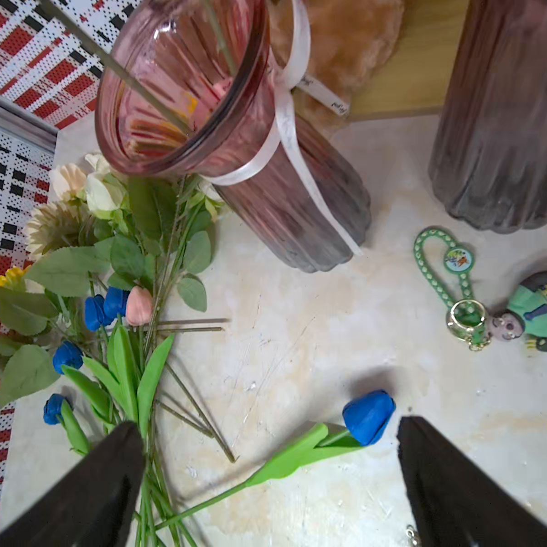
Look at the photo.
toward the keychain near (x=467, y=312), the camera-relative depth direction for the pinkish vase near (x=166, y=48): farther
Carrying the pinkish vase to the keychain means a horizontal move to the right in the frame.
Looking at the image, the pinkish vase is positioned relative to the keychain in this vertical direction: up.
